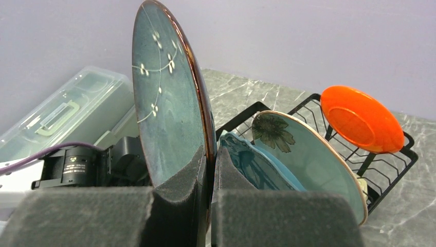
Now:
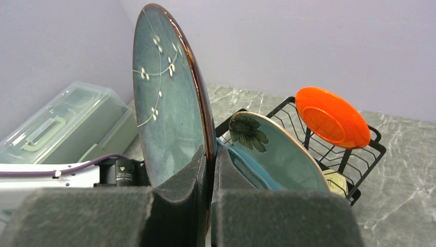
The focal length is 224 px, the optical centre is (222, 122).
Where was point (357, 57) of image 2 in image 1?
[385, 53]
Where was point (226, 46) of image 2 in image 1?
[245, 34]
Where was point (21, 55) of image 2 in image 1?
[35, 36]
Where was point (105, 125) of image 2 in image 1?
[117, 112]
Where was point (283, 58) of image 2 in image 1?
[304, 50]
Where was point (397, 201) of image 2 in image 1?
[416, 207]
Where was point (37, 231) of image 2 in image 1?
on the gripper
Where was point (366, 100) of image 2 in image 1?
[389, 99]
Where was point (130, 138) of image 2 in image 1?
hidden
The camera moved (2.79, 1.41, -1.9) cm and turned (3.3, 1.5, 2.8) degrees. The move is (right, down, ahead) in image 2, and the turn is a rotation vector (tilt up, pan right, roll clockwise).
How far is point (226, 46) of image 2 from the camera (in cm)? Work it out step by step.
Same point in image 1: (245, 34)
Lens distortion: small
With the camera's turn undone = (245, 34) rotated by (-3.3, -1.5, -2.8) degrees = (235, 48)
Parallax in x = 235 − 226 = 9 px, too small to triangulate
Depth ≈ 79.5 cm
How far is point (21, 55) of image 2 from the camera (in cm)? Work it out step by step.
Same point in image 1: (35, 36)
Lens distortion: small
With the camera's turn undone = (35, 36) rotated by (-3.3, -1.5, -2.8) degrees = (25, 58)
Parallax in x = 25 − 21 = 4 px, too small to triangulate
Depth ≈ 62.2 cm
